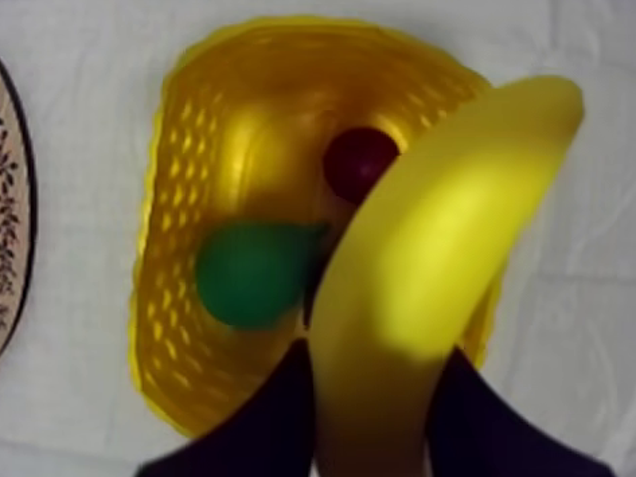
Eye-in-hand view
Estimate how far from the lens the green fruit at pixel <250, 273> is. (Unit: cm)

It's 26.9cm away.

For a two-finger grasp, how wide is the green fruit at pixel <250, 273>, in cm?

Around 6.3cm, I'd say.

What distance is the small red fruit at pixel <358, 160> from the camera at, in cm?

About 29.2cm.

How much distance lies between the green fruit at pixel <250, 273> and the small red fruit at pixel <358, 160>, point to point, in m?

I get 0.087m.

